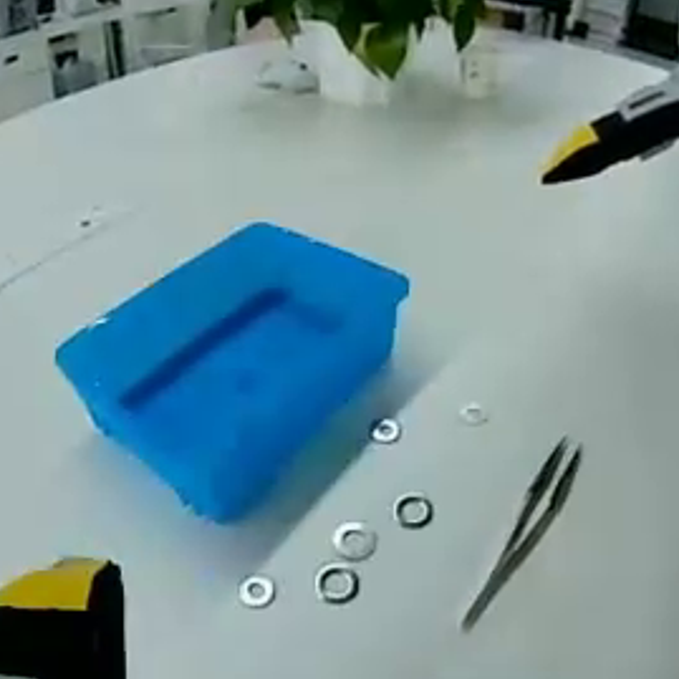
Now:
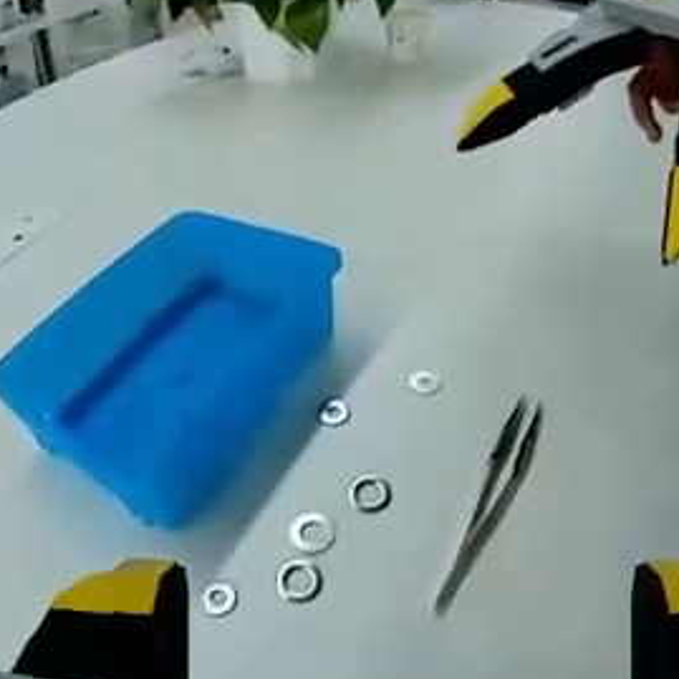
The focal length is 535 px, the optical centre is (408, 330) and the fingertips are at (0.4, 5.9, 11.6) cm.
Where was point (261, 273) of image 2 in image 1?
[328, 290]
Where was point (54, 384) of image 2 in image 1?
[119, 370]
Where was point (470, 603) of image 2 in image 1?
[497, 622]
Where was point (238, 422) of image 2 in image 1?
[295, 429]
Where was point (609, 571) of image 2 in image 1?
[632, 607]
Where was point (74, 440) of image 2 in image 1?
[133, 425]
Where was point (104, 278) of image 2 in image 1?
[176, 276]
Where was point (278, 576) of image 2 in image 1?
[317, 577]
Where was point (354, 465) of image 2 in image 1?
[401, 482]
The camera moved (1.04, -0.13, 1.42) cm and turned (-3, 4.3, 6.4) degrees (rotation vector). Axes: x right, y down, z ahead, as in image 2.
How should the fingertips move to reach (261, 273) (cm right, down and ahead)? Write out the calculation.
In image 1: (328, 290)
Lens distortion: too large to triangulate
Estimated depth ≈ 31.1 cm
Right of the camera ≈ -8.8 cm
Down from the camera ≈ -3.4 cm
From the fingertips = (right, down, depth) - fingertips = (-8.8, -3.4, 31.1) - (0.4, 5.9, 11.6) = (-9.2, -9.3, 19.5) cm
Between the fingers? no
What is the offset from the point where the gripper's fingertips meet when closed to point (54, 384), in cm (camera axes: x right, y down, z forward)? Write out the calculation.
In image 1: (119, 370)
Lens distortion: too large to triangulate
Estimated depth ≈ 24.4 cm
Right of the camera ≈ -19.3 cm
Down from the camera ≈ 3.0 cm
From the fingertips = (right, down, depth) - fingertips = (-19.3, 3.0, 24.4) - (0.4, 5.9, 11.6) = (-19.7, -2.9, 12.8) cm
Between the fingers? no
